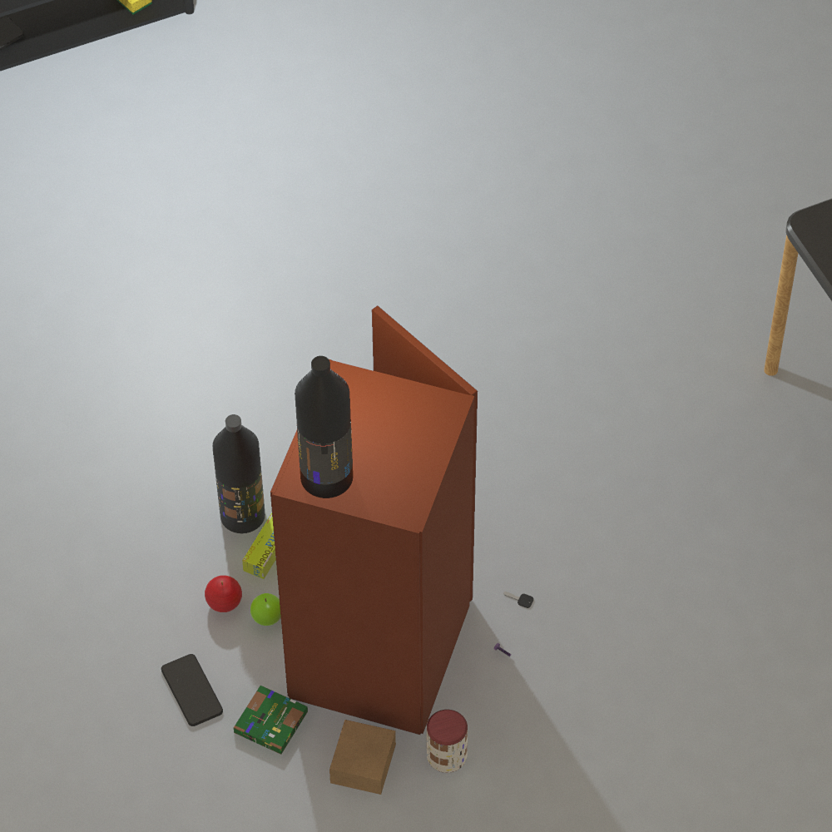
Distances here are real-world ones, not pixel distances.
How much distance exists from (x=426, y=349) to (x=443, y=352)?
0.841m

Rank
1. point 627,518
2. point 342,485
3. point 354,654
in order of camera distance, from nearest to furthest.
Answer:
1. point 342,485
2. point 354,654
3. point 627,518

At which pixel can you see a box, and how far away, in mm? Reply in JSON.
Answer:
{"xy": [270, 720], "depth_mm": 4913}

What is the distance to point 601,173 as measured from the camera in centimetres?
572.6

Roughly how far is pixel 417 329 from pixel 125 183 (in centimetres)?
74.2

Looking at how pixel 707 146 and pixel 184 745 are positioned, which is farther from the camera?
pixel 707 146

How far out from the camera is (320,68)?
19.394 ft

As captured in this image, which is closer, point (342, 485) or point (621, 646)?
point (342, 485)

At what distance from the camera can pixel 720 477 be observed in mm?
5256

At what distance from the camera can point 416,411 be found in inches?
178.11

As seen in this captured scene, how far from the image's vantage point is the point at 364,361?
17.811 feet

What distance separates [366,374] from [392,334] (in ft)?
0.378

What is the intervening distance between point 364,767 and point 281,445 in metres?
0.775

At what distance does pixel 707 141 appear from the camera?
5.780 metres

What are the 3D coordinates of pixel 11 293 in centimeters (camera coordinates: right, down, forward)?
(-83.9, -25.5, 553.8)

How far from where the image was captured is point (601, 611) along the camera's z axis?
199.71 inches

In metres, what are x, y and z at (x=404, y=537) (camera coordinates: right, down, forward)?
(-0.019, 0.201, 4.402)

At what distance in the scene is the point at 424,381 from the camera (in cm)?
465.7

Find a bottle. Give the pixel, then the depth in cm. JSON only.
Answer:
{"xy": [324, 431], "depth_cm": 426.7}
